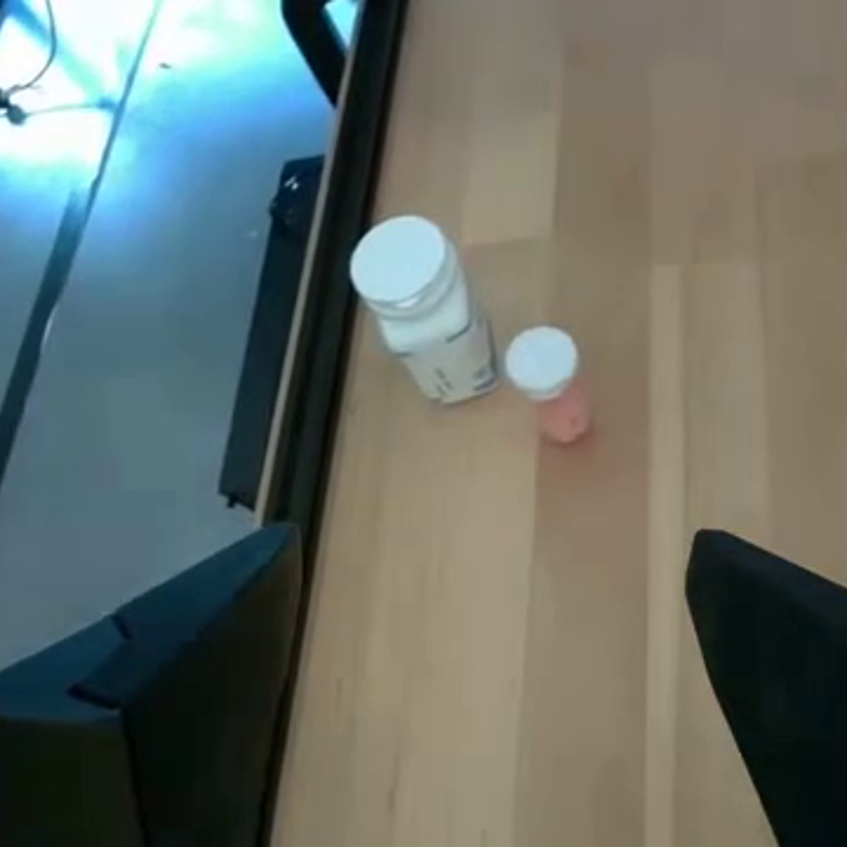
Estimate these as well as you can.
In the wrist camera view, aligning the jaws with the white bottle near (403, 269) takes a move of 2 centimetres to the left and 1 centimetre up.
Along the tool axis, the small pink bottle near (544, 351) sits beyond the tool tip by 18 centimetres.
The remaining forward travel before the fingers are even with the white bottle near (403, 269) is 20 centimetres.
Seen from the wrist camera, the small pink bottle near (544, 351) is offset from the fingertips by 3 centimetres to the right.
